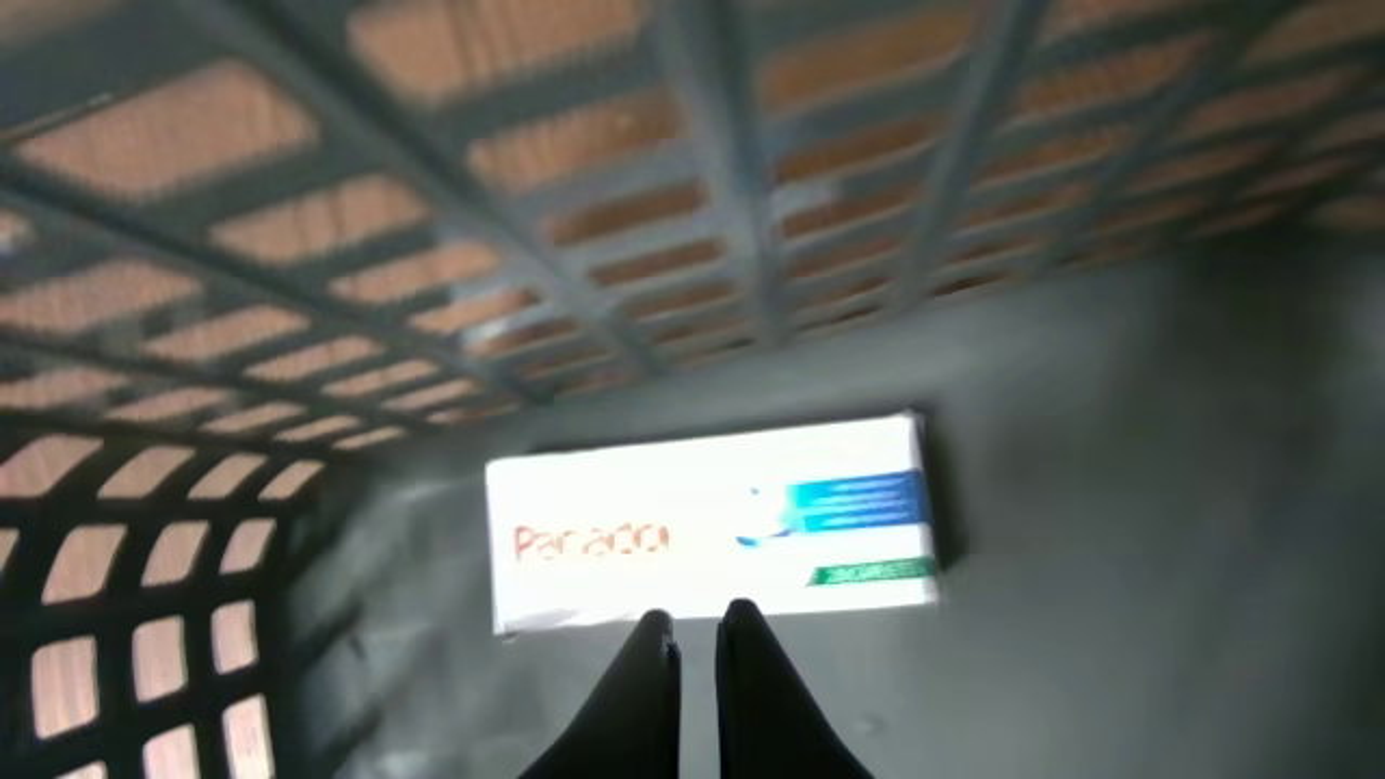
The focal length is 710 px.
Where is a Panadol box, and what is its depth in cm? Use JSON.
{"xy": [771, 518], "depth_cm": 19.0}
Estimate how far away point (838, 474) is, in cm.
18.8
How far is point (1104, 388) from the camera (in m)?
0.20
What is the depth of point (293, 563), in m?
0.23
